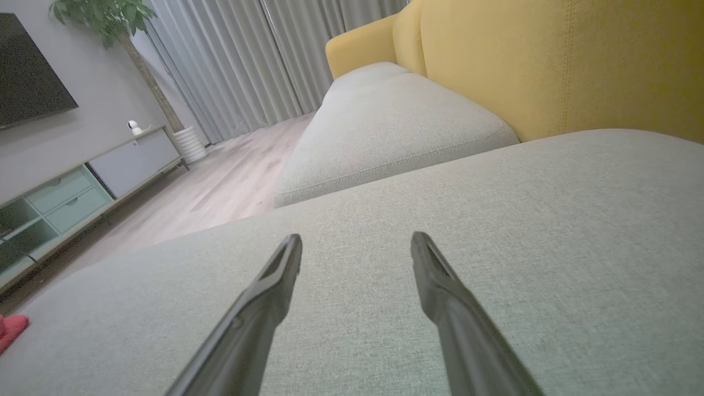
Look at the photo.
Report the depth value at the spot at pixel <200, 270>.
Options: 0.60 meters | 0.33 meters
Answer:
0.33 meters
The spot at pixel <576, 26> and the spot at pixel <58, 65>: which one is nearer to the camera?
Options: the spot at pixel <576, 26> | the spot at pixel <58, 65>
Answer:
the spot at pixel <576, 26>
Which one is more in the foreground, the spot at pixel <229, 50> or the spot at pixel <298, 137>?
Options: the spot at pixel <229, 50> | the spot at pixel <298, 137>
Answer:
the spot at pixel <298, 137>
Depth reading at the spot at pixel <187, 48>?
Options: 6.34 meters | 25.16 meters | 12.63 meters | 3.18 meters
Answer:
3.18 meters
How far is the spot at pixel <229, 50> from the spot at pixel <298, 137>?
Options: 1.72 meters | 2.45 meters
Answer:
1.72 meters
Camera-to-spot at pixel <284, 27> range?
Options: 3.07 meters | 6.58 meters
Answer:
3.07 meters
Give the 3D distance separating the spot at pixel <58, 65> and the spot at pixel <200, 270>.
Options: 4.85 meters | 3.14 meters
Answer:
3.14 meters
